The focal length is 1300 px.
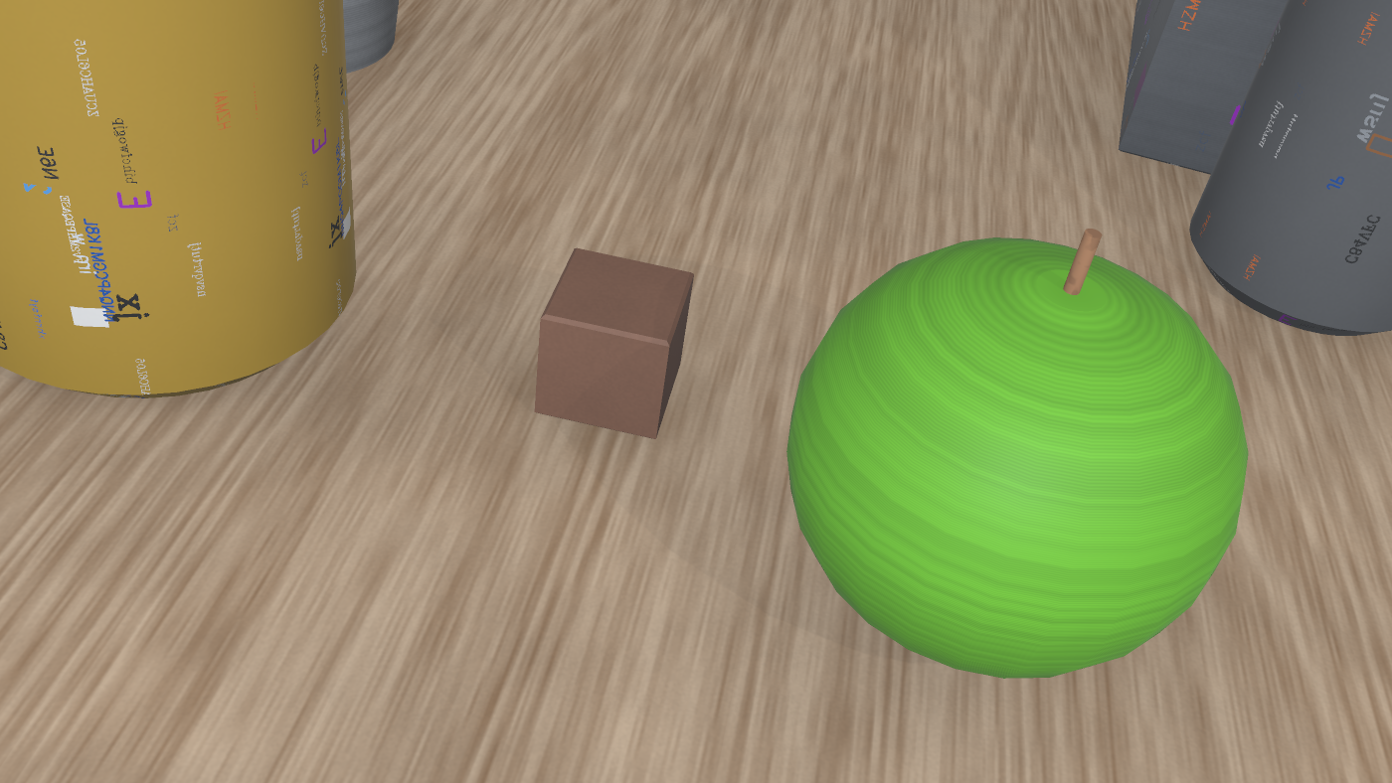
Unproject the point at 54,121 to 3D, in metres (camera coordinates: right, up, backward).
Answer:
(-0.100, 0.042, -0.203)

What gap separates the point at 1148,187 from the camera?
1.192 ft

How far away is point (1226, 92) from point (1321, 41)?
77mm

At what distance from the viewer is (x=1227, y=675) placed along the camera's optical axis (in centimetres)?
22.9

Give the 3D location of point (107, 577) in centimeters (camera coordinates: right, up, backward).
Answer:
(-9.7, -3.1, -21.4)

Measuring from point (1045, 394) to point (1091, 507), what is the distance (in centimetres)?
1.7

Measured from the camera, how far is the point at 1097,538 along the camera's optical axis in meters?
0.180

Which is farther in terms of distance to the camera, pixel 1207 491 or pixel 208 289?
pixel 208 289

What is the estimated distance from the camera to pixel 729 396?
0.270 m

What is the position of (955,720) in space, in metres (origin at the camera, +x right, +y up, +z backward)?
(0.043, -0.054, -0.214)

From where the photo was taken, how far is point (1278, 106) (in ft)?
0.971

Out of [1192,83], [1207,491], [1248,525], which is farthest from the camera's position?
[1192,83]

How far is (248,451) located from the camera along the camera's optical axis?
240 mm

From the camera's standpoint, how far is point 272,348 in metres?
0.248

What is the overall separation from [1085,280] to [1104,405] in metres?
0.024

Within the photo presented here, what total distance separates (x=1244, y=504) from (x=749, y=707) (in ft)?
0.394

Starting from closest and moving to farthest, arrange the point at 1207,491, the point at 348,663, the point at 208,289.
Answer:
the point at 1207,491 < the point at 348,663 < the point at 208,289

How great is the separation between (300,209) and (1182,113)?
24.9 centimetres

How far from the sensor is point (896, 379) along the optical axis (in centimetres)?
19.0

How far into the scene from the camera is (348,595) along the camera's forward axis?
8.57 inches

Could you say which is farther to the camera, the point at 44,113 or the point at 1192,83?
the point at 1192,83

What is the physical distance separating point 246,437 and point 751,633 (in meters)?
0.101
